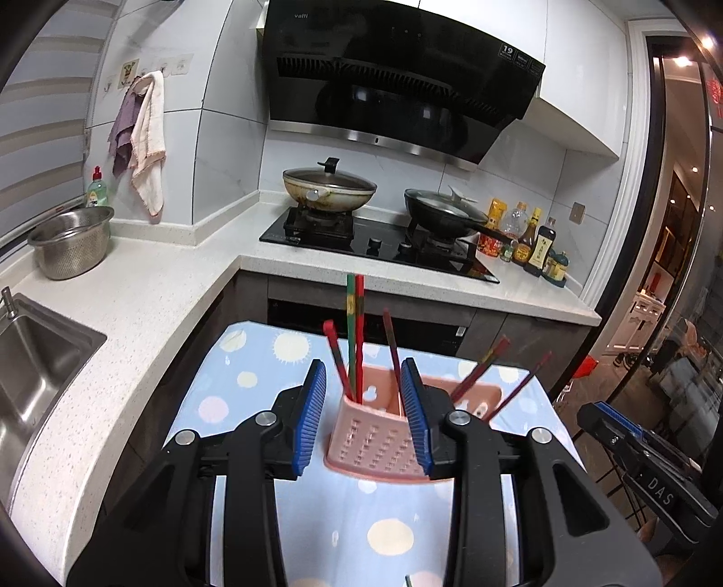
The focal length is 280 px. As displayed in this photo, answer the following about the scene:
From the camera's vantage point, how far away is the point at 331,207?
81.8cm

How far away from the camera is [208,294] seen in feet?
1.589

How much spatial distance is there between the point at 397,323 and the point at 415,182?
689 mm

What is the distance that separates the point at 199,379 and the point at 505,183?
139.4 centimetres

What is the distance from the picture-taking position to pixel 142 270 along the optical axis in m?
0.476

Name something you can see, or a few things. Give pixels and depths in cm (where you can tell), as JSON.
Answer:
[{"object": "steel sink", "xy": [32, 365]}, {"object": "blue dotted cloth", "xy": [253, 384], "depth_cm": 38.8}, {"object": "pink perforated utensil basket", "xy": [377, 440], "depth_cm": 25.6}, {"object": "white L-shaped counter", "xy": [150, 289], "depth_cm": 42.8}, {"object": "steel colander", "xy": [72, 241]}]

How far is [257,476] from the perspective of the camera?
5.5cm

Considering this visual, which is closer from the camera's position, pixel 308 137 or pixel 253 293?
pixel 253 293

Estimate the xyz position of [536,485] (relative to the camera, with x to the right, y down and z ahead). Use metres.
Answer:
(0.045, 0.050, 0.048)

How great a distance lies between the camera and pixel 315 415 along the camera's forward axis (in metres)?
0.099

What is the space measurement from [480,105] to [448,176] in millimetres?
403

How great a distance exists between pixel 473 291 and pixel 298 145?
0.902 metres

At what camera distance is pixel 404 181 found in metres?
1.135

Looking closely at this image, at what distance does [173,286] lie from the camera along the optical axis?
45.8 cm

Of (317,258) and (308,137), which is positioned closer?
(317,258)

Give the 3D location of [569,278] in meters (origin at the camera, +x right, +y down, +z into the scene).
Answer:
(0.961, -0.066, 1.026)

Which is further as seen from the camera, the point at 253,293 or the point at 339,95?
the point at 339,95

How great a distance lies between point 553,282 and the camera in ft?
3.370
